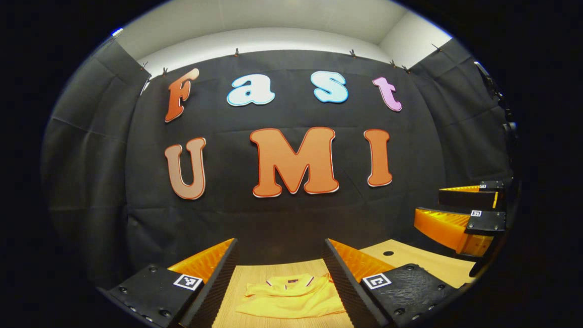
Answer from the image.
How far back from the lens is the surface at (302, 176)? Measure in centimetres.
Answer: 56.2 centimetres.
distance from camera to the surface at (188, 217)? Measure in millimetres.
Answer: 497 millimetres.
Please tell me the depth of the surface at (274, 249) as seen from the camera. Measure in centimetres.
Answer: 54.6 centimetres.
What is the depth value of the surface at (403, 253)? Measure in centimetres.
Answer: 45.1 centimetres.
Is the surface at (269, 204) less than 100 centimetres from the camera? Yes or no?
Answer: Yes.
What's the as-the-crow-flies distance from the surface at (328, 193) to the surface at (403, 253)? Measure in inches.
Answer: 18.4 inches.
